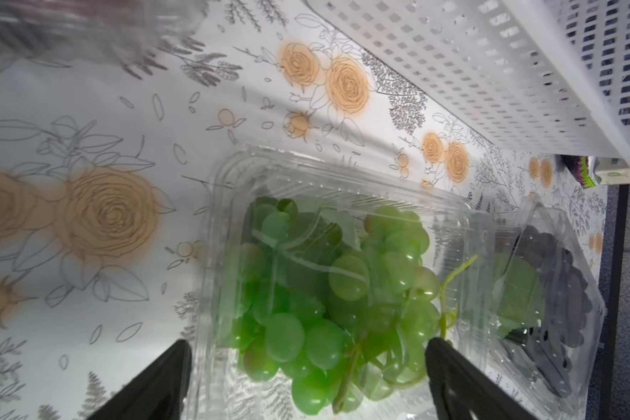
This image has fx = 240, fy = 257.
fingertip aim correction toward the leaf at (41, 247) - left 0.119 m, then up 0.026 m
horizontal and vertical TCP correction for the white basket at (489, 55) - right 0.108 m, then up 0.101 m
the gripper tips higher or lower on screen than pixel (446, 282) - lower
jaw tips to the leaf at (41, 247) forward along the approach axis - 0.028 m
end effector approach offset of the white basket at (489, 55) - 0.104 m
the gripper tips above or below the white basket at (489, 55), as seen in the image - below
